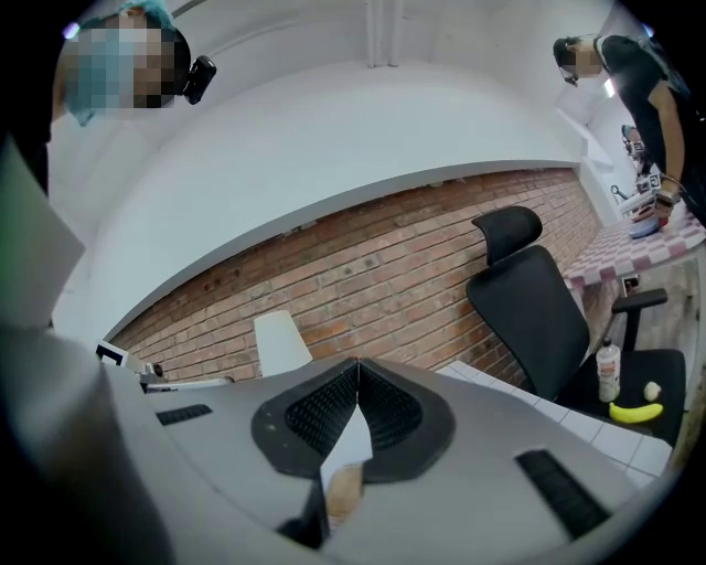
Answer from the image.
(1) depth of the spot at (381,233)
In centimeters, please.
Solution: 64.2cm
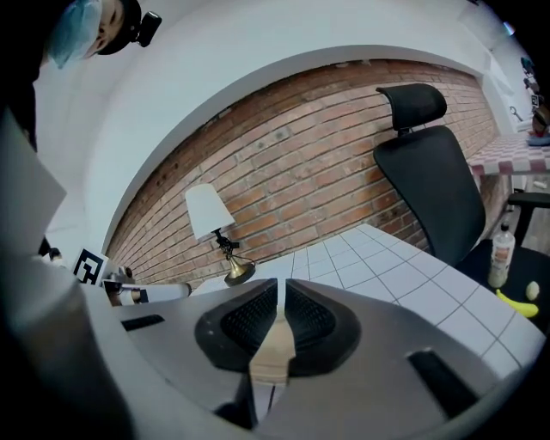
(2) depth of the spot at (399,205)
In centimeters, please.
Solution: 43.0cm
